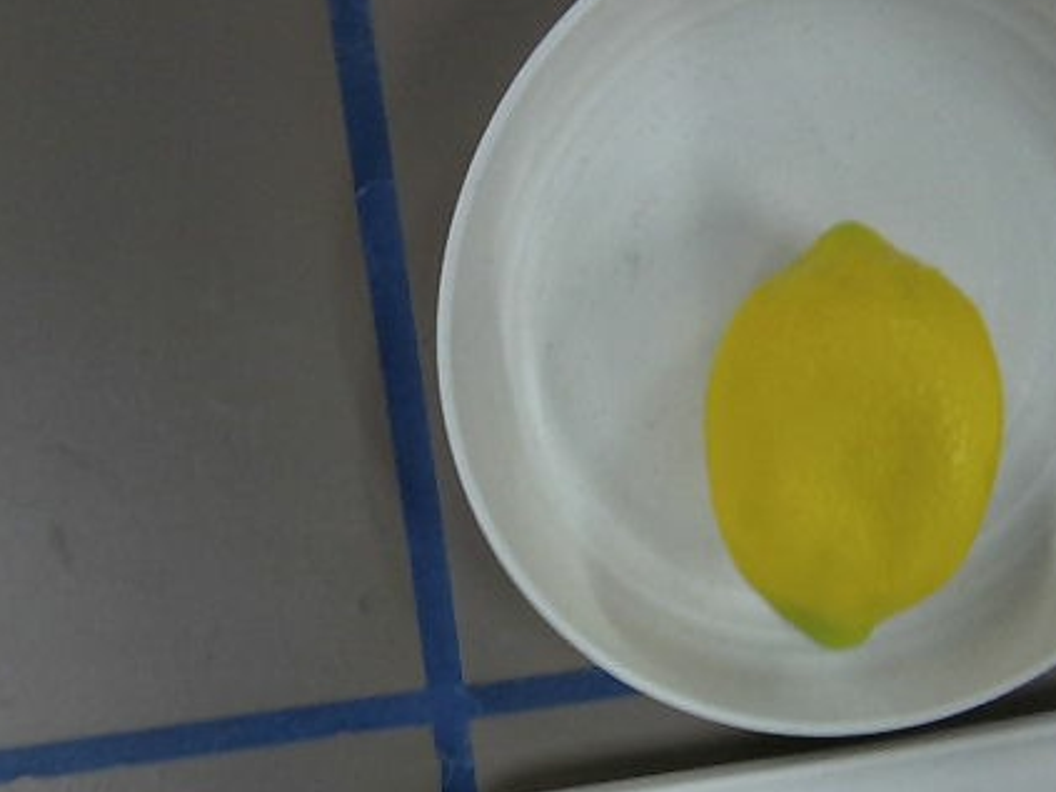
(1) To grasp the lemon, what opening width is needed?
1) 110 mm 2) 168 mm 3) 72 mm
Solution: 3) 72 mm
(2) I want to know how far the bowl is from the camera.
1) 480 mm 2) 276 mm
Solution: 2) 276 mm
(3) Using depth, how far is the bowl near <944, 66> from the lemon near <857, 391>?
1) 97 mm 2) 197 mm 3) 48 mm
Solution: 1) 97 mm
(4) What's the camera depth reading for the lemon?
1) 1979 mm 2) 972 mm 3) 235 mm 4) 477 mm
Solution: 3) 235 mm
